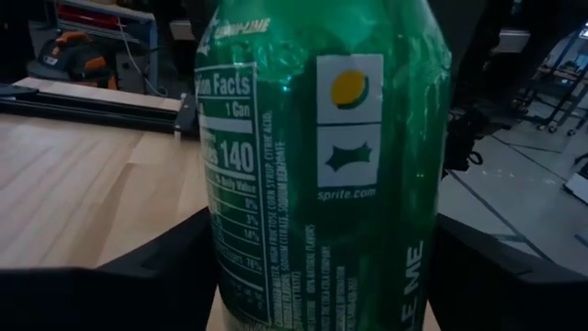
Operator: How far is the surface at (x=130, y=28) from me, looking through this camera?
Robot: 268.2 centimeters
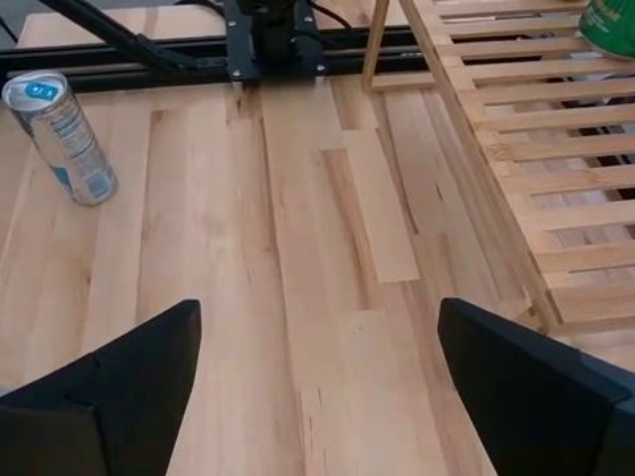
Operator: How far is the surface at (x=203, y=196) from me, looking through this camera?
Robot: 45.6 centimeters
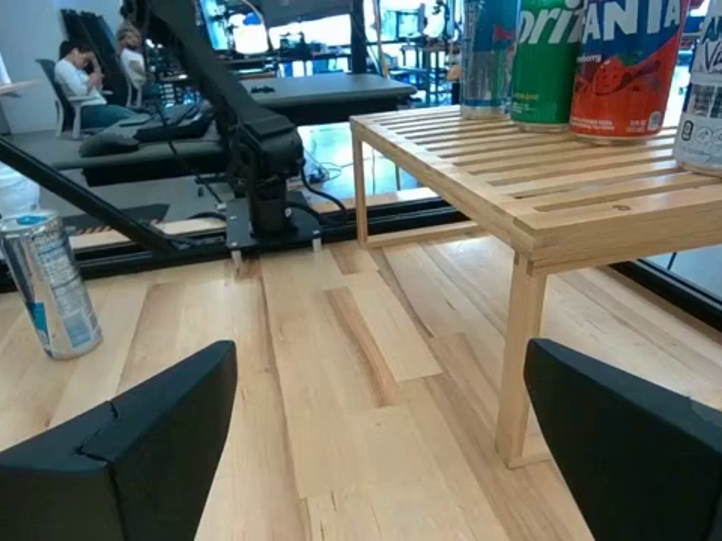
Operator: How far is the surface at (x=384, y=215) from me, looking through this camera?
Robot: 71.1 centimeters
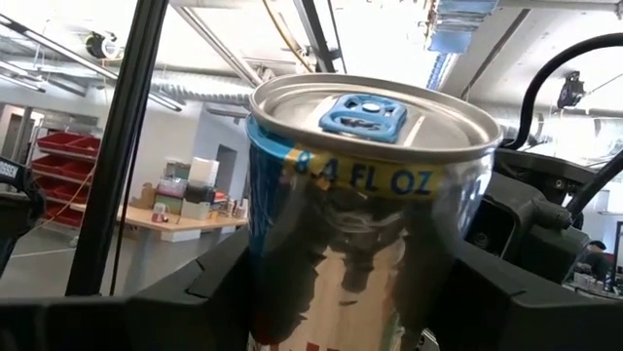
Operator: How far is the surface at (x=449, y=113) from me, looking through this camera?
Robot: 8.4 centimeters
